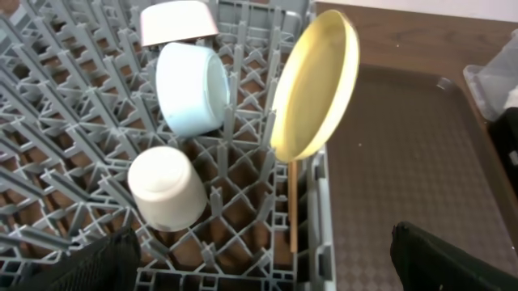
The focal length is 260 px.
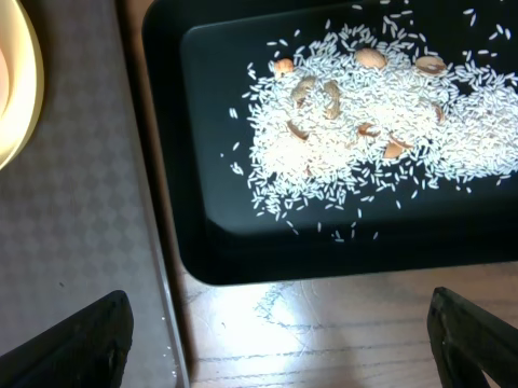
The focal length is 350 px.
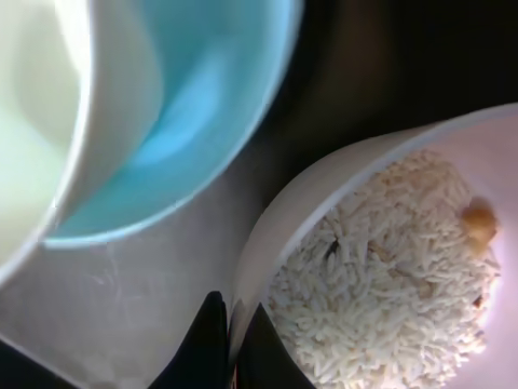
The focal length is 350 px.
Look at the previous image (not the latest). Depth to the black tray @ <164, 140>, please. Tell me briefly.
The camera is 9.2 in from the black tray @ <164, 140>.

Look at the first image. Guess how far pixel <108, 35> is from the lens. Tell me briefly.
Roughly 17.4 in.

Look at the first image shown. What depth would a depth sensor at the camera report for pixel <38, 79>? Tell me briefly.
Its depth is about 15.4 in.

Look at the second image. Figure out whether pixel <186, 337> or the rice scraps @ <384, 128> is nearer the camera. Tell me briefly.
It's the rice scraps @ <384, 128>.

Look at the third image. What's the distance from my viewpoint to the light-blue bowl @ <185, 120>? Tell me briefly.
The light-blue bowl @ <185, 120> sits about 5.1 in away.

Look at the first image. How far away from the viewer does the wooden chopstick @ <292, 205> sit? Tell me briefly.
13.0 in, roughly.

